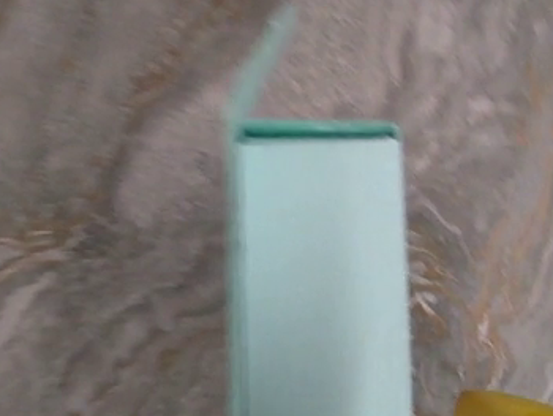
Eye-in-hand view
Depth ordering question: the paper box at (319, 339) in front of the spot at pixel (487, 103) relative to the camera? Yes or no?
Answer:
Yes.
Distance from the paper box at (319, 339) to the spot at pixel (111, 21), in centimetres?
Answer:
Around 19.0 centimetres.
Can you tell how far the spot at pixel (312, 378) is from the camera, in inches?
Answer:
Around 6.0 inches.
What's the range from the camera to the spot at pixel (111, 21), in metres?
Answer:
Around 0.275 metres.
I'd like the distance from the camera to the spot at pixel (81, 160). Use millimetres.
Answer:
Around 273 millimetres.
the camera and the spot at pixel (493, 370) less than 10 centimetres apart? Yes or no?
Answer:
No.
